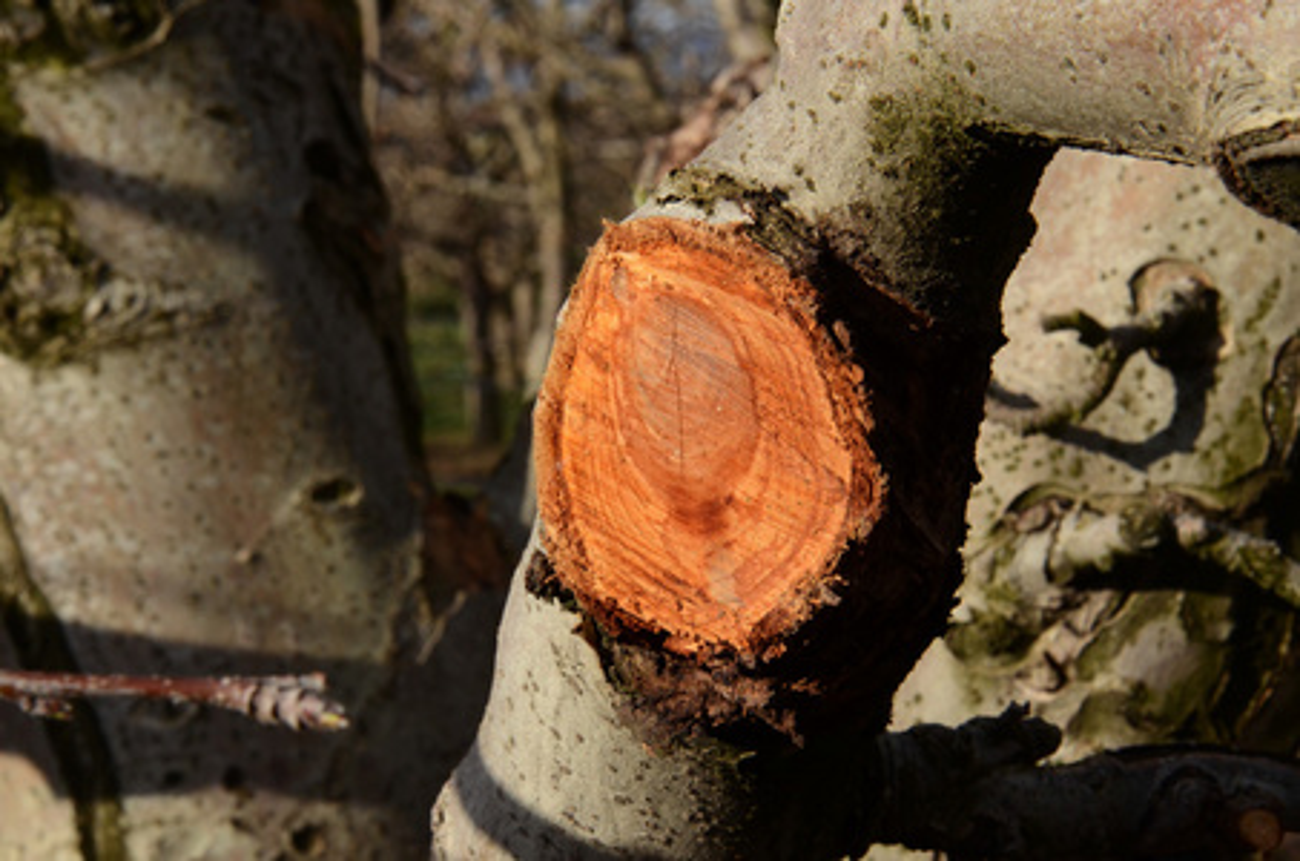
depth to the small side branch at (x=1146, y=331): 41 cm.
